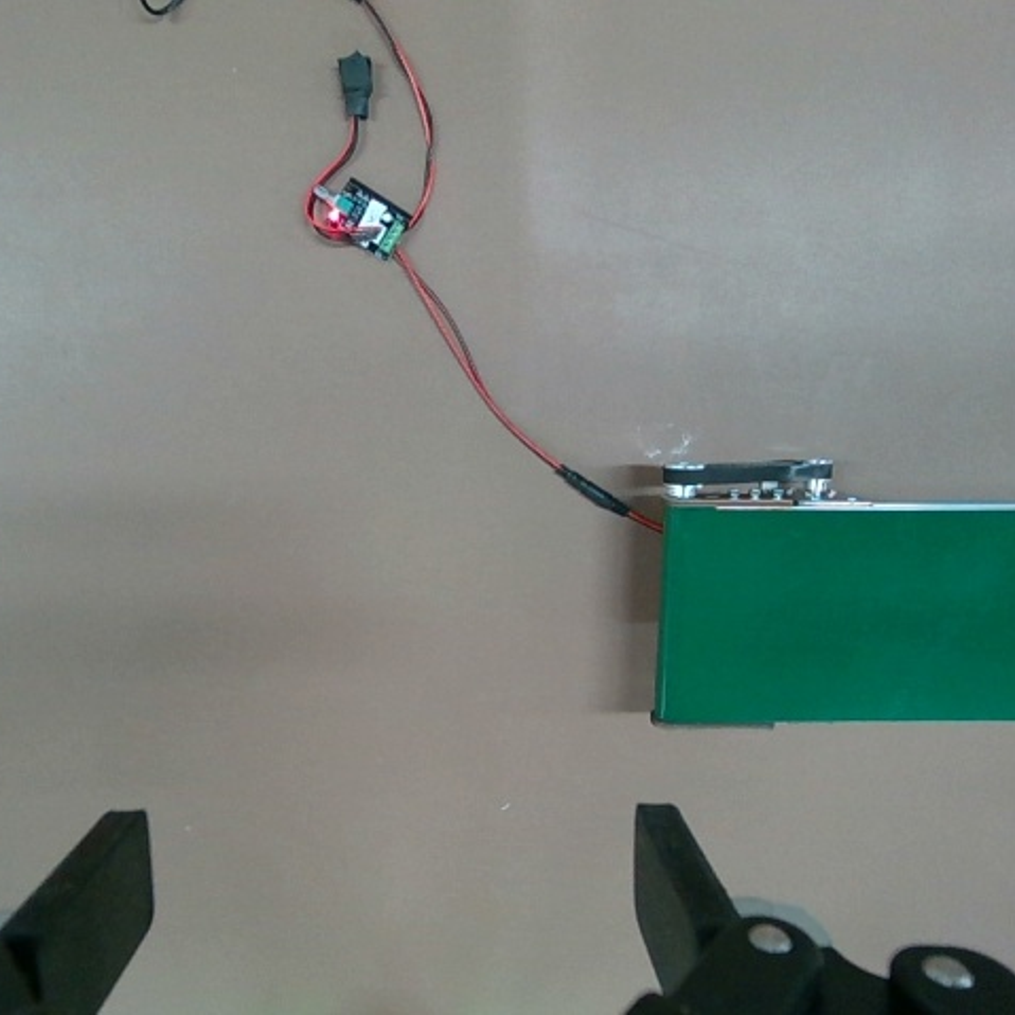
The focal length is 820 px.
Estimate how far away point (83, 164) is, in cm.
55.3
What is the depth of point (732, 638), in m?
0.547
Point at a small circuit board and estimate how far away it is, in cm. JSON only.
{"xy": [369, 215], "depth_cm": 55.0}
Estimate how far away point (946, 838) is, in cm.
65.1
